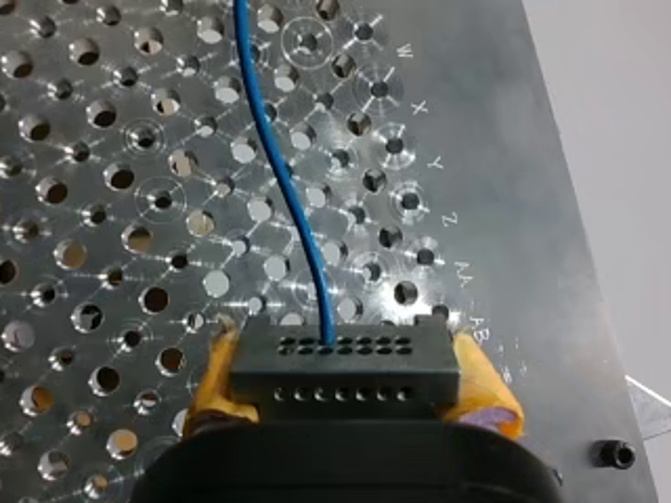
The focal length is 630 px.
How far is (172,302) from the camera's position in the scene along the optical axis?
0.649ft

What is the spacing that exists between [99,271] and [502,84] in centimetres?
15.1

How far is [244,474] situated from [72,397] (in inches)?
5.31

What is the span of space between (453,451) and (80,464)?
5.86 inches

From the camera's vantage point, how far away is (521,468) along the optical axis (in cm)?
7.7

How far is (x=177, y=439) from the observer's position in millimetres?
195

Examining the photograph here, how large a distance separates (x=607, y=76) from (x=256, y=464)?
234mm

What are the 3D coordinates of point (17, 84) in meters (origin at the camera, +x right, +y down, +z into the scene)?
(-0.097, -0.051, 0.194)

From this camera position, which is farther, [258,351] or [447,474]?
[258,351]

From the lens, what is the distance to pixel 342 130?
0.214m

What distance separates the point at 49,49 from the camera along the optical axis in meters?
0.197

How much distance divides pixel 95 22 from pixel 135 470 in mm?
140

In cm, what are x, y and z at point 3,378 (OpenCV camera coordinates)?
(-9.8, 3.8, 18.6)

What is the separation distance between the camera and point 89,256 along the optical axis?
19.4 cm

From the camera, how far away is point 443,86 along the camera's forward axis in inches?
8.78

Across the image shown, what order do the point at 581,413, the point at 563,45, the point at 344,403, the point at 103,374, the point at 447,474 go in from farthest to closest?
the point at 563,45
the point at 581,413
the point at 103,374
the point at 344,403
the point at 447,474

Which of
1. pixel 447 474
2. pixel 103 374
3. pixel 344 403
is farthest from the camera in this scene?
pixel 103 374

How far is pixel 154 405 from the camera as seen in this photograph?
194 millimetres

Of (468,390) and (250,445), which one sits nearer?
(250,445)

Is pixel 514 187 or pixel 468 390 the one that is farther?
pixel 514 187

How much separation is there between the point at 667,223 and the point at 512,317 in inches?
3.52

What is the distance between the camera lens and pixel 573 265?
0.227 metres

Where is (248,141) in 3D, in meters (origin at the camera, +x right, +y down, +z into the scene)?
(-0.029, -0.036, 0.208)
